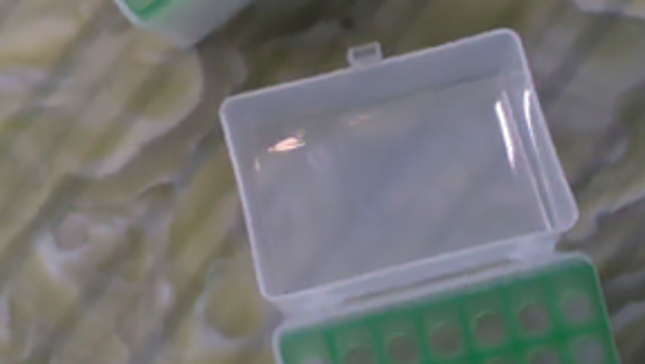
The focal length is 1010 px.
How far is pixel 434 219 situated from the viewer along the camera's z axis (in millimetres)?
503

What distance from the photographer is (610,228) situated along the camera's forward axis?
0.51m

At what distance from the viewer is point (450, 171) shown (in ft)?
1.65

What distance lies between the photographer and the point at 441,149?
50.2 centimetres

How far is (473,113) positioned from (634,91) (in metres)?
0.08

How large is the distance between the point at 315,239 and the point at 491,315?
0.477 feet

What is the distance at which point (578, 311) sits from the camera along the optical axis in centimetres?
37.4

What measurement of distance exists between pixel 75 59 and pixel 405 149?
169mm

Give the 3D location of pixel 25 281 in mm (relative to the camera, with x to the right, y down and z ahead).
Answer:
(-147, 49, 503)

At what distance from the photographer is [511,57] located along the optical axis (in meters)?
0.42

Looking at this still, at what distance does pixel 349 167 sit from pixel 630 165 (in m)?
0.14

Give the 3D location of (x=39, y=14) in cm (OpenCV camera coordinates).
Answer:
(-13.9, -8.2, 50.1)

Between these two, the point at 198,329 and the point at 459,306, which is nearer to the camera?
the point at 459,306

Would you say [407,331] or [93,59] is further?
[93,59]

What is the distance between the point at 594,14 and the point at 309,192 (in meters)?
0.17

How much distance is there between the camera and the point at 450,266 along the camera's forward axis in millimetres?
389

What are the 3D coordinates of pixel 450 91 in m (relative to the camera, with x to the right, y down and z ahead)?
(0.063, -0.045, 0.501)

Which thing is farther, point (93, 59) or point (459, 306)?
point (93, 59)

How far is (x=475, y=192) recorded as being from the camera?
50.3cm

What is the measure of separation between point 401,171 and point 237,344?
0.390 feet

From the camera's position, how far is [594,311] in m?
0.37
